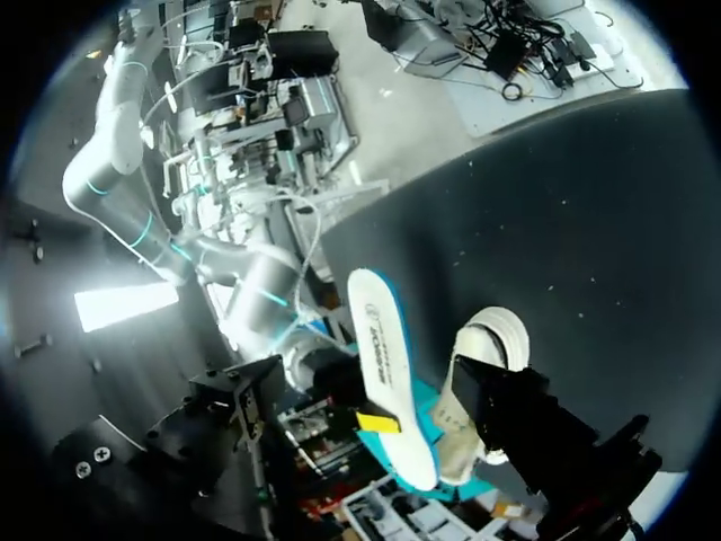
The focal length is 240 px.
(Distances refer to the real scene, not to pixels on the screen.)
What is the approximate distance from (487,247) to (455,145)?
95.3 cm

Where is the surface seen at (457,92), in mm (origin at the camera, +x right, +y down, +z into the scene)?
(353, -759, 699)

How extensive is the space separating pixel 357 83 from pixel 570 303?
183.7cm

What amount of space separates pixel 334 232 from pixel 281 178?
2884 mm

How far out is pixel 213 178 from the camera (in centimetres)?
135.0

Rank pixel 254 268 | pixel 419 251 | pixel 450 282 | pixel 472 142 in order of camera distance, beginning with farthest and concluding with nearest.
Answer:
1. pixel 472 142
2. pixel 254 268
3. pixel 419 251
4. pixel 450 282

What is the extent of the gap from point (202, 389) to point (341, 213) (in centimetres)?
220.3

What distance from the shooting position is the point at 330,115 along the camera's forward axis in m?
1.522

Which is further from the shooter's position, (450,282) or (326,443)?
(326,443)

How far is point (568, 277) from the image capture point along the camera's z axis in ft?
0.493

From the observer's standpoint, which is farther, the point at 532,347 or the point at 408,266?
the point at 408,266

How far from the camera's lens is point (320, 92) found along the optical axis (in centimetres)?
143.9

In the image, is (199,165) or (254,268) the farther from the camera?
(199,165)

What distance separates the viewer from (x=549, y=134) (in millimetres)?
116

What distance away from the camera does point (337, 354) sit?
0.310 metres

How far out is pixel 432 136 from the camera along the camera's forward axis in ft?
3.345

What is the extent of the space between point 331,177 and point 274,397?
238.7 cm

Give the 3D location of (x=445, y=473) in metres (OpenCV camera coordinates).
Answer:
(0.086, 0.224, 0.196)

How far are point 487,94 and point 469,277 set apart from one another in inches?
32.43

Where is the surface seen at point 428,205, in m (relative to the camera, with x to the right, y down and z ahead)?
(0.070, -0.090, 0.275)

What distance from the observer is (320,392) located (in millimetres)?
242

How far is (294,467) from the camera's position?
128.18 inches

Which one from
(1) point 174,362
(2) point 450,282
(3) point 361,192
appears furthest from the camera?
(1) point 174,362
